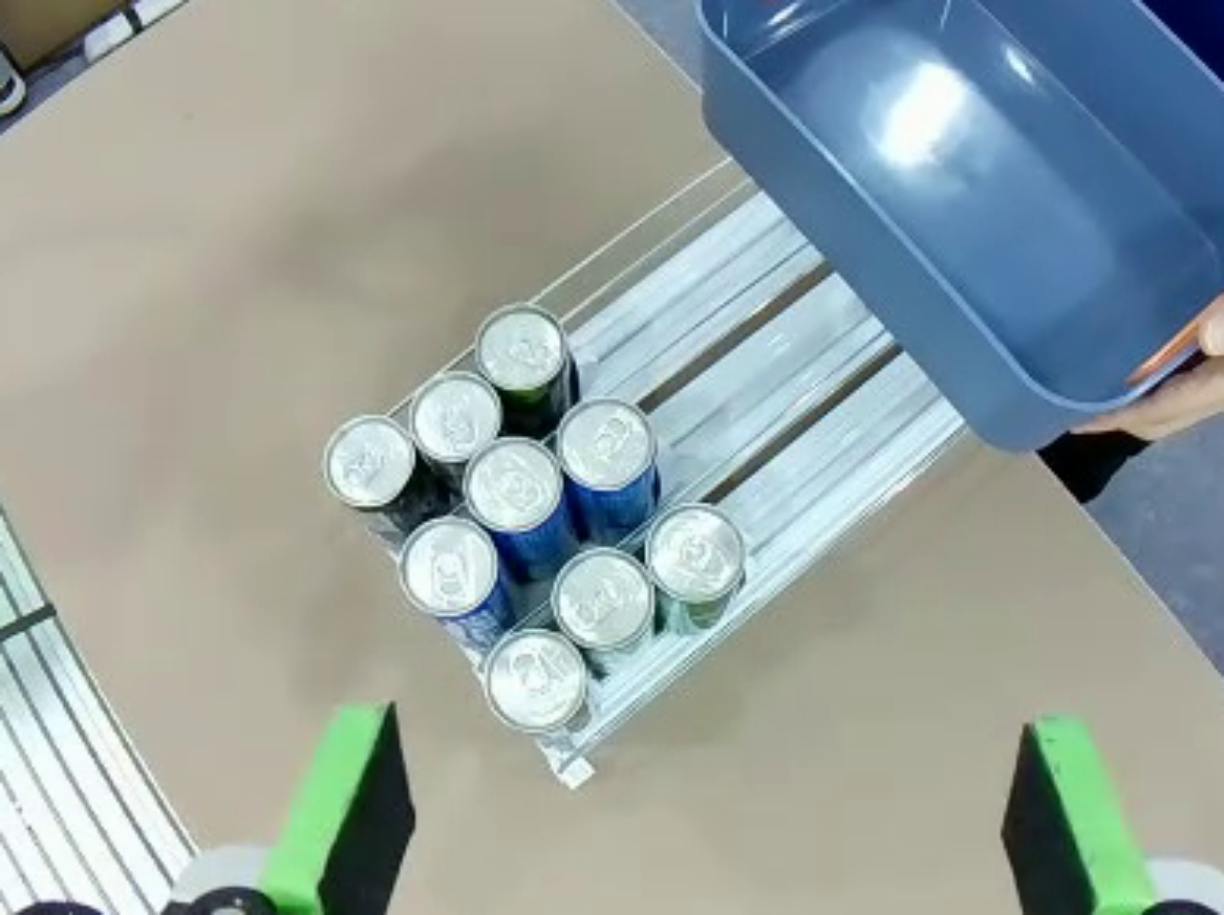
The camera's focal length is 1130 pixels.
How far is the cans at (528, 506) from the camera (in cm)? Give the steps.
Actual span ≈ 4.7 cm
Edge pixels: (491, 533), (565, 480)
Apparent span = √((565 - 491)² + (533 - 480)²) = 91 px
Distance from the camera = focal length × actual span / apparent span = 1130 × 4.7 / 91 = 58.4 cm
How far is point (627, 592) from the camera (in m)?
0.564
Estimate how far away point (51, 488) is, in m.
0.716
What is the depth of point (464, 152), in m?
0.803
